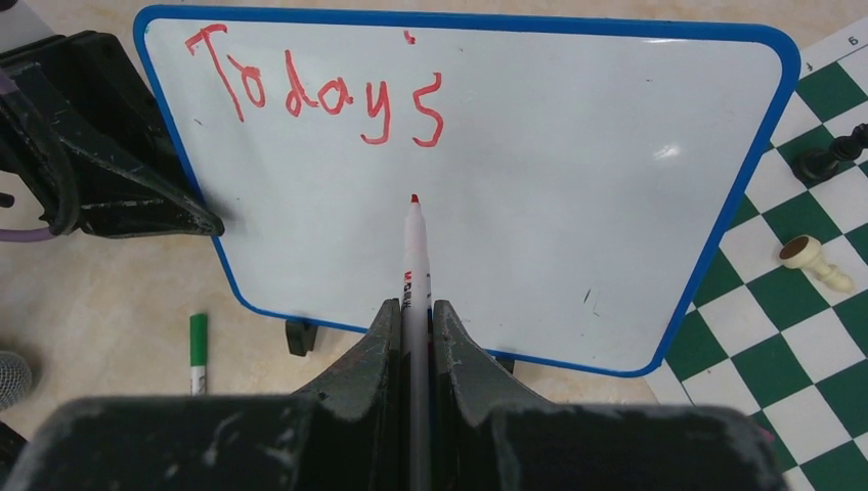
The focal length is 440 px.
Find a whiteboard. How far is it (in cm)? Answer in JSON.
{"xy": [573, 142], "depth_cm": 20.2}
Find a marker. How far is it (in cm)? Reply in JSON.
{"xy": [417, 268], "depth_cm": 15.4}
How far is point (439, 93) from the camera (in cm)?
20.2
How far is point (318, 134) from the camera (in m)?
0.230
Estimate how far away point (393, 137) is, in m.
0.222
